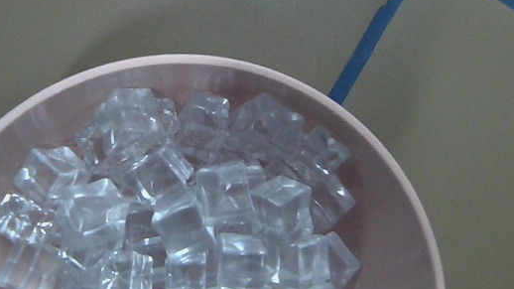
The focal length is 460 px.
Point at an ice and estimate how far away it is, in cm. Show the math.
Position in the image: (48, 172)
Edge pixels: (28, 195), (73, 151)
Span in pixels = √((73 - 28)² + (195 - 151)²) = 63 px
Actual span ≈ 2.7 cm
Distance = focal length · actual span / span in pixels = 460 · 2.7 / 63 = 19.7 cm
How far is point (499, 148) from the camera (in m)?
0.275
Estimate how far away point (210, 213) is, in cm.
20.4
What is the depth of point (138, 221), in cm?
20.6
